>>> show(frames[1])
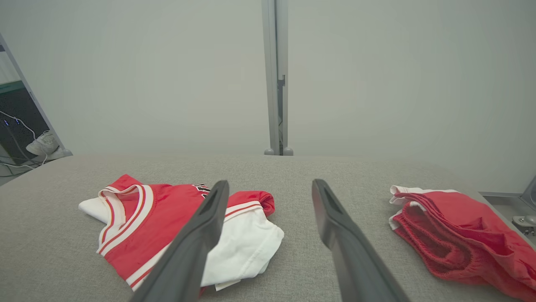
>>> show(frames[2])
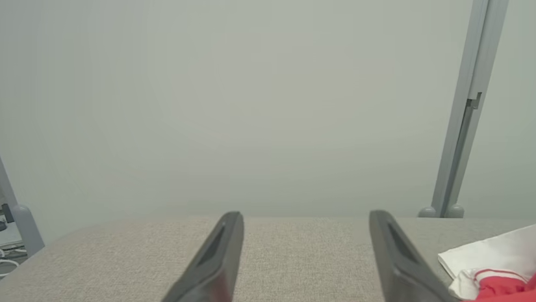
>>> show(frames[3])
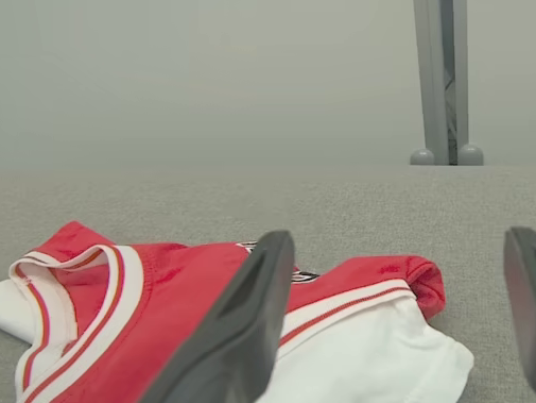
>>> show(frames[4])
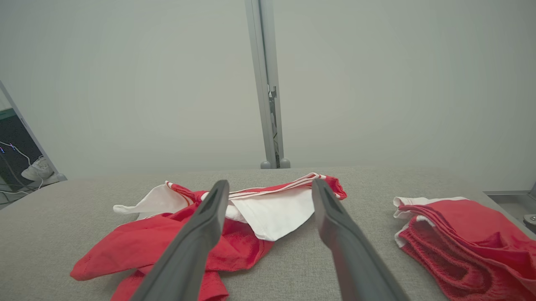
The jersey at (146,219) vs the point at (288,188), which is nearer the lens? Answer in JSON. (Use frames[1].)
{"estimate": "jersey at (146,219)"}
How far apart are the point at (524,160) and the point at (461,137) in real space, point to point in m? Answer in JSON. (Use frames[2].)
{"estimate_m": 0.167}
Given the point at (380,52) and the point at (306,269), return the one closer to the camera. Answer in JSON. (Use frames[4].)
{"estimate": "point at (306,269)"}
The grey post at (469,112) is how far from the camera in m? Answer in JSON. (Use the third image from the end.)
{"estimate_m": 0.642}
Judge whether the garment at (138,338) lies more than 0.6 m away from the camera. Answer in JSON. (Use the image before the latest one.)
{"estimate": false}
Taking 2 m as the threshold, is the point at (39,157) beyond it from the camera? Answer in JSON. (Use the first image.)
{"estimate": false}
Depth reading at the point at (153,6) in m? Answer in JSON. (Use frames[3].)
{"estimate_m": 0.811}
